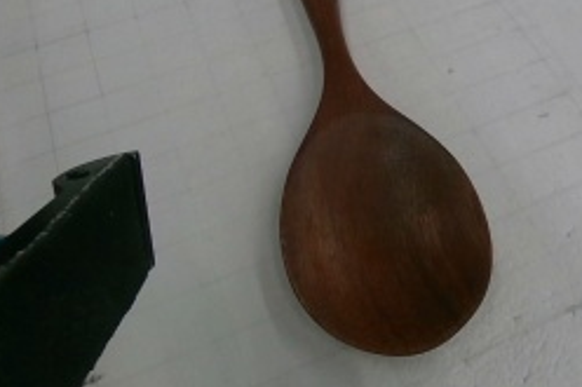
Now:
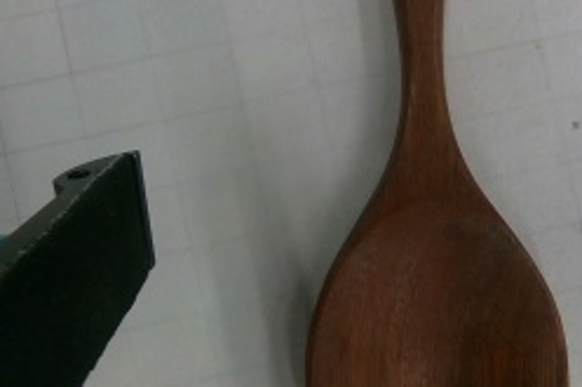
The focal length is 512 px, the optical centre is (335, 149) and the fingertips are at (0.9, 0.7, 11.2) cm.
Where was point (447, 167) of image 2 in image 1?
[357, 90]
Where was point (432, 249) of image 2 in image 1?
[360, 147]
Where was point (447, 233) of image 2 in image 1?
[368, 134]
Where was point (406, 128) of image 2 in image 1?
[325, 74]
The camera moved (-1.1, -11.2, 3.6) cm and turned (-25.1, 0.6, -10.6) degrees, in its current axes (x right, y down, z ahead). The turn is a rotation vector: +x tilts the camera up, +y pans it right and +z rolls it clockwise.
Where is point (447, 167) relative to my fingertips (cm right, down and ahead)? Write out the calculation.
In image 1: (357, 90)
Lens distortion: small
With the camera's turn undone = (357, 90) rotated by (25.1, -0.6, 10.6) degrees = (390, -159)
Shift in y = -159 - 167 = -326 px
Pixels from centre = -159 - 149 = -308 px
Depth = (focal length * move down - pixels from centre * move ahead) / shift = (512 * (-11.2) - (-308) * 3.6) / (-326) = (-5734.4 - (-1108.8)) / (-326) = -4625.6 / (-326) = 14.2 cm
Right of the camera = (x - centre x) * depth / focal length = (447 - 335) * 14.2 / 512 = 3.1 cm
Down from the camera = (y - centre y) * depth / focal length = (167 - 149) * 14.2 / 512 = 0.5 cm
From the fingertips = (right, down, depth) - fingertips = (3.1, 0.5, 14.2) - (0.9, 0.7, 11.2) = (2.2, -0.2, 3.0) cm
Is that point where the fingertips would close? no
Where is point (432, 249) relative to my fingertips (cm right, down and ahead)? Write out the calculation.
In image 1: (360, 147)
Lens distortion: small
With the camera's turn undone = (360, 147) rotated by (25.1, -0.6, 10.6) degrees = (379, -87)
Shift in y = -87 - 249 = -336 px
Pixels from centre = -87 - 149 = -236 px
Depth = (focal length * move down - pixels from centre * move ahead) / shift = (512 * (-11.2) - (-236) * 3.6) / (-336) = (-5734.4 - (-849.6)) / (-336) = -4884.8 / (-336) = 14.5 cm
Right of the camera = (x - centre x) * depth / focal length = (432 - 335) * 14.5 / 512 = 2.7 cm
Down from the camera = (y - centre y) * depth / focal length = (249 - 149) * 14.5 / 512 = 2.8 cm
From the fingertips = (right, down, depth) - fingertips = (2.7, 2.8, 14.5) - (0.9, 0.7, 11.2) = (1.8, 2.1, 3.3) cm
Is that point where the fingertips would close? no
